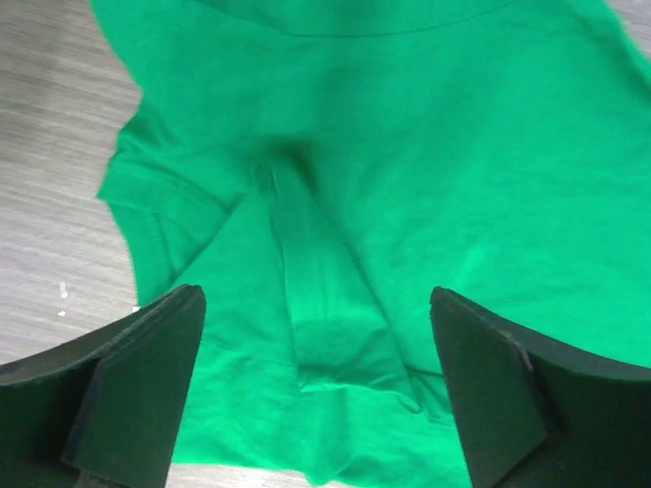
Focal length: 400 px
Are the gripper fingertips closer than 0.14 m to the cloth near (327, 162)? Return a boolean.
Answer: true
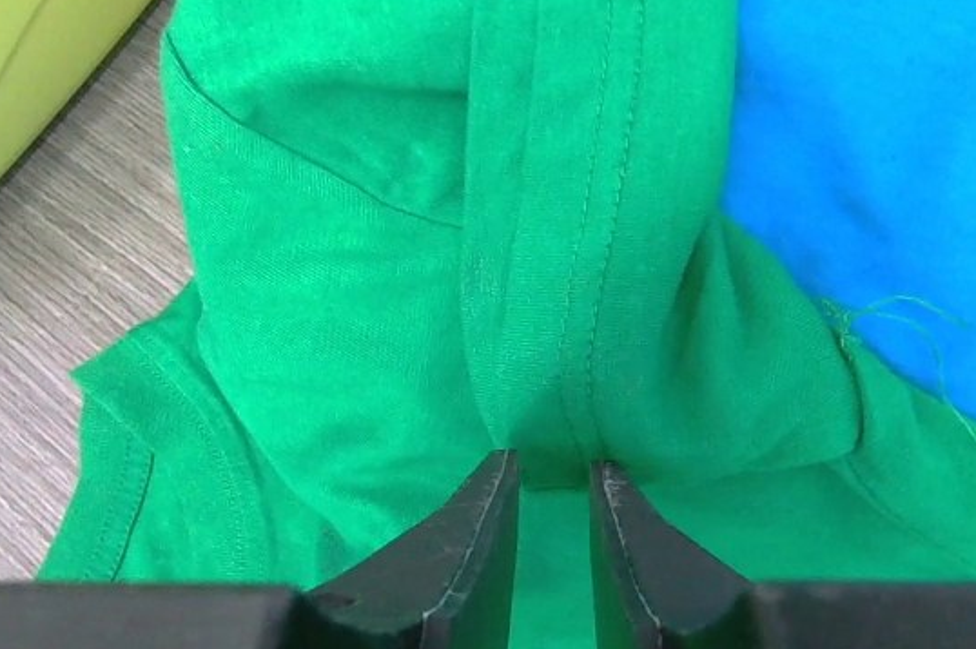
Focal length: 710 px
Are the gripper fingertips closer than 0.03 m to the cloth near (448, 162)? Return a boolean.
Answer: false
